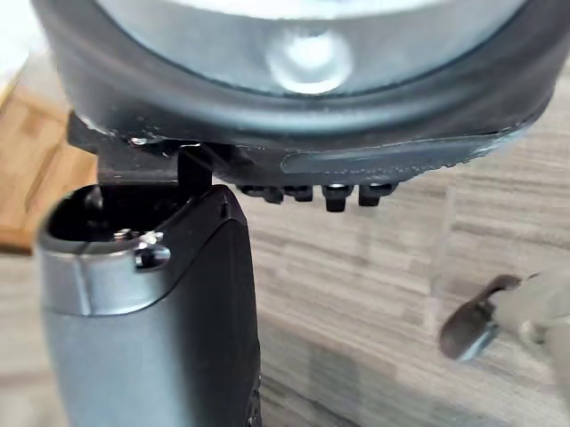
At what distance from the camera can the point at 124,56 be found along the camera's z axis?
0.136ft

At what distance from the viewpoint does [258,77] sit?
0.149 feet

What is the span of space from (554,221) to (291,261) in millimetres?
562

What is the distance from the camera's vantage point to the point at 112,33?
0.040 meters

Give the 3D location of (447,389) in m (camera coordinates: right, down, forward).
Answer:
(0.302, 0.331, 0.515)

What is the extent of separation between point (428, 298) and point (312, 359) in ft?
0.961

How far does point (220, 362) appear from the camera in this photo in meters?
0.064

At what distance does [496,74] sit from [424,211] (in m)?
0.639

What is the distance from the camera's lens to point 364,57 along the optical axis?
4.2cm

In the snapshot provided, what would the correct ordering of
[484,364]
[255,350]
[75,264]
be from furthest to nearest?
1. [484,364]
2. [255,350]
3. [75,264]

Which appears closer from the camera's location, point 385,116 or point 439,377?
point 385,116

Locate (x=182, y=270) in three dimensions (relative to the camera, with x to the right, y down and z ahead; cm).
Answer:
(-2.1, 1.0, 5.2)

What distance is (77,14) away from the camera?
39 mm

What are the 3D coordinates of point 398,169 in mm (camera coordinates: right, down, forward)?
(29, -13, 71)

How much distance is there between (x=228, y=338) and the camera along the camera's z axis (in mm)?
66

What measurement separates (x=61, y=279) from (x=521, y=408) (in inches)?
27.41

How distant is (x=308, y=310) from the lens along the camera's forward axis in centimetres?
65.9

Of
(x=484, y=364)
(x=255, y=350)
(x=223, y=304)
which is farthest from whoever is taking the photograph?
(x=484, y=364)

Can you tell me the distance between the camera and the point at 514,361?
49.0 centimetres

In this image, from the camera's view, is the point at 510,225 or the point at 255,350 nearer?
the point at 255,350

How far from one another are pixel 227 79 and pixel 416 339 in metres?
0.641

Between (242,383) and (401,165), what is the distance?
0.074 m

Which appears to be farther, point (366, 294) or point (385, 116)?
point (366, 294)
